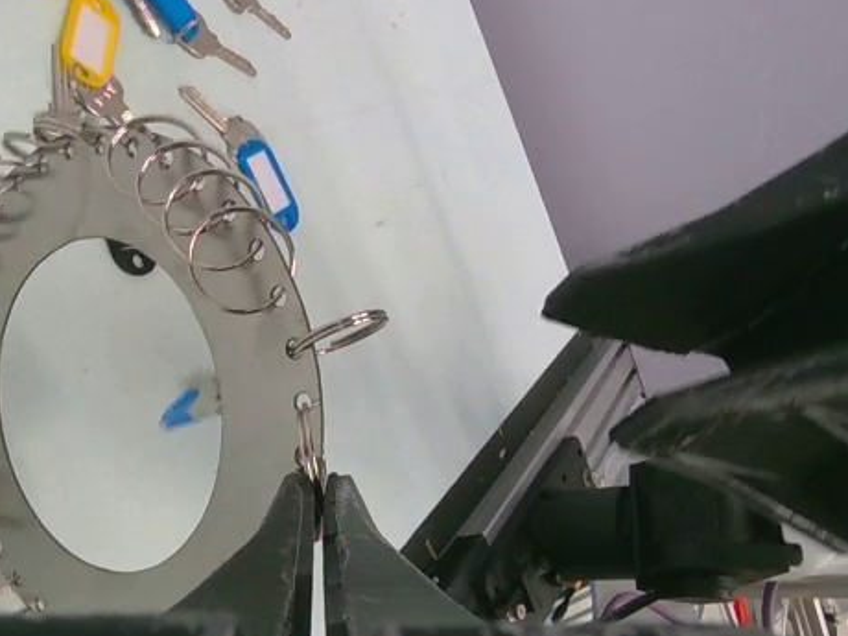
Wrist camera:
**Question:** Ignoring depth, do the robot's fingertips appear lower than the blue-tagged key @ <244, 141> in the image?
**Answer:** Yes.

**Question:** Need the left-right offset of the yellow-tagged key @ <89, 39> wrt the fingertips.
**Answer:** Compared with the fingertips, the yellow-tagged key @ <89, 39> sits off to the side by 0.10 meters to the left.

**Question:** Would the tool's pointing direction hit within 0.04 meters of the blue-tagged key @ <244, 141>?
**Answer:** no

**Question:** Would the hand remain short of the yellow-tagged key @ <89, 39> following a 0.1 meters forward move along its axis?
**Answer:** yes

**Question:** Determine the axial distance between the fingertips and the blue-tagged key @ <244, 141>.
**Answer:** The approach-axis offset between the TCP and the blue-tagged key @ <244, 141> is 0.25 meters.

